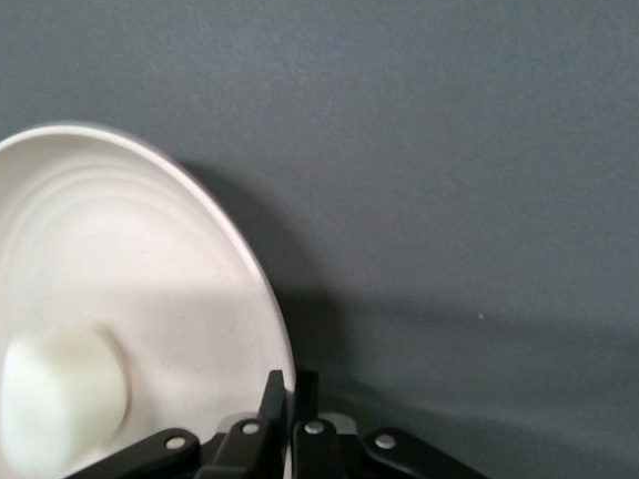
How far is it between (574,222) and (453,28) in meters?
0.076

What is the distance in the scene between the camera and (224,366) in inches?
7.39

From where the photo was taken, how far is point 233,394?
0.187 metres

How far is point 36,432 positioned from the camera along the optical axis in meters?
0.184

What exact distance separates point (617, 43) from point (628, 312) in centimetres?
8.3

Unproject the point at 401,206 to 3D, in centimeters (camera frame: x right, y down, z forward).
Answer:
(3.0, -1.2, 15.8)

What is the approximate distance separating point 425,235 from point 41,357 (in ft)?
0.585

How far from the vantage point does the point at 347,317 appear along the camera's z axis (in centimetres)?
17.0

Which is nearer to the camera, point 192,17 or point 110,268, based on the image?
point 192,17

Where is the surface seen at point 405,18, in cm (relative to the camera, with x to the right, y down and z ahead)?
(3.0, -7.7, 15.0)

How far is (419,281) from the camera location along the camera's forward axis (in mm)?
159

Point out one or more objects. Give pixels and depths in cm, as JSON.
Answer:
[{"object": "plate", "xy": [121, 238], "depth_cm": 19.5}, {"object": "bun", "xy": [63, 399], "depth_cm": 18.3}]

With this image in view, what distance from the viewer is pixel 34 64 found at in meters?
0.208

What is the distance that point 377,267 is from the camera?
0.164 m

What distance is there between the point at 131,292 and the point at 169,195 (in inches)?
2.17

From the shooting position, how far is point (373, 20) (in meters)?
0.154

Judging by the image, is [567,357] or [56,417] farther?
[56,417]

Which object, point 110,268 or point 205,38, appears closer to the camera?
point 205,38
